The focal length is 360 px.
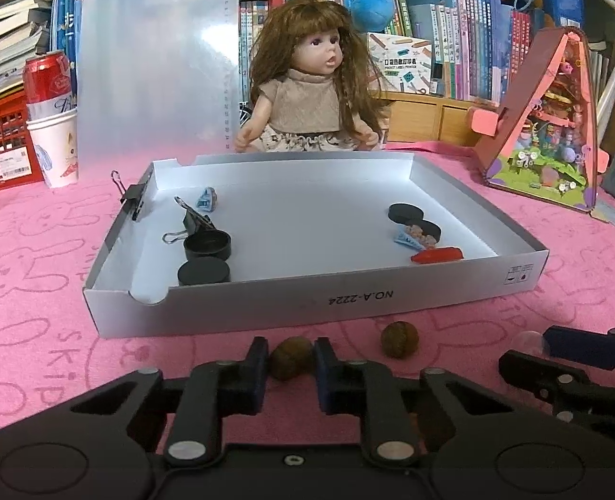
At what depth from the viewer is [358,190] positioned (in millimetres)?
366

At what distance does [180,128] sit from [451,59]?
0.459m

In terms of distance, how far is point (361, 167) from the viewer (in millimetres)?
391

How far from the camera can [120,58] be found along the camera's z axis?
1.217 feet

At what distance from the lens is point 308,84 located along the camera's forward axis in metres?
0.416

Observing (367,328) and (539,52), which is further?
(539,52)

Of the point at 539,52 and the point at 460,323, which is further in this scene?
the point at 539,52

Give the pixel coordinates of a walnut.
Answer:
(291, 364)

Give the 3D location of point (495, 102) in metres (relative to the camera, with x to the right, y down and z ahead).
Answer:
(0.380, -0.298, 0.600)

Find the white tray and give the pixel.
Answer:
(390, 295)

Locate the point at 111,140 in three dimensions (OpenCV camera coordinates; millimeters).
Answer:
(-250, -143, 392)

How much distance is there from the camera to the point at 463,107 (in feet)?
1.790

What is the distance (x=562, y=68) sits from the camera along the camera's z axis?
1.059 ft

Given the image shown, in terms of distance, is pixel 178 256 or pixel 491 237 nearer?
pixel 178 256

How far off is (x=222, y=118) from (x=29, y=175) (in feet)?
1.035

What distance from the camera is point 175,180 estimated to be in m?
0.352

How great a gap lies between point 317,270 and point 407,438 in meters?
0.180

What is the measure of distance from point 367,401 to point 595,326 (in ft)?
0.773

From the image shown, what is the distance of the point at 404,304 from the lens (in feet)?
0.665
